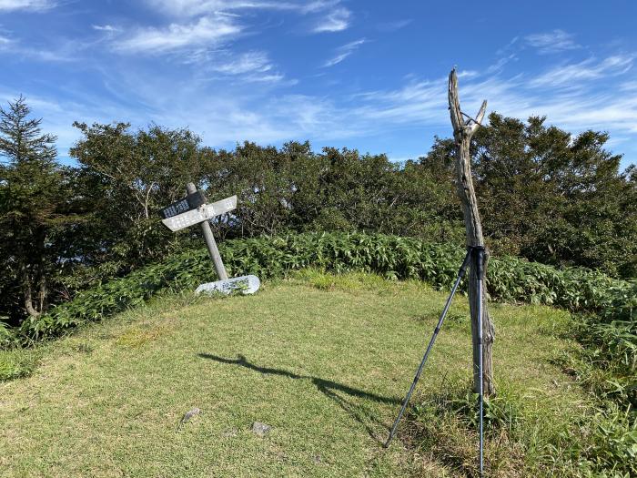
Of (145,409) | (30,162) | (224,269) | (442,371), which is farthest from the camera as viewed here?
(30,162)

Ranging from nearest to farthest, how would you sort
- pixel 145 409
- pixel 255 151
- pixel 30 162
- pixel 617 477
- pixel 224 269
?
pixel 617 477, pixel 145 409, pixel 224 269, pixel 30 162, pixel 255 151

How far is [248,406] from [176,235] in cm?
846

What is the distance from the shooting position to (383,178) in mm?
11531

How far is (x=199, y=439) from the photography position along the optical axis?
2.92 metres

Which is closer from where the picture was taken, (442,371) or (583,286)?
(442,371)

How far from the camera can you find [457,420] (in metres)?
2.89

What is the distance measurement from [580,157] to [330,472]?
1669cm

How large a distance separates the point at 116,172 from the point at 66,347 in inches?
241

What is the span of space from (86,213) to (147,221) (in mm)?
1487

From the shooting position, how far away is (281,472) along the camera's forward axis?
2.59 metres

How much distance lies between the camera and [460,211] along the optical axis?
11.9 meters

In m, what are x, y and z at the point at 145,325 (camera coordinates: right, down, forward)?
(-2.42, 1.21, 5.39)

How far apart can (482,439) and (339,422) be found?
1.08 metres

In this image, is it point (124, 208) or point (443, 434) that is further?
point (124, 208)

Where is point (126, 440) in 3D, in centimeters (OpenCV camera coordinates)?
(-146, 154, 295)

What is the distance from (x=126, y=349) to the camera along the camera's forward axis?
15.3ft

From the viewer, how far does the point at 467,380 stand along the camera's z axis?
3.41 metres

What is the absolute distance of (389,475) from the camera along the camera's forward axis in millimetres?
2562

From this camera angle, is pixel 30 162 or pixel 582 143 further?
pixel 582 143

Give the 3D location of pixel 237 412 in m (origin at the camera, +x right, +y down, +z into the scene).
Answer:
(-0.67, 1.45, 3.21)

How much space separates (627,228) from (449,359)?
1195 centimetres

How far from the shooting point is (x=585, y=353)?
4.38 m
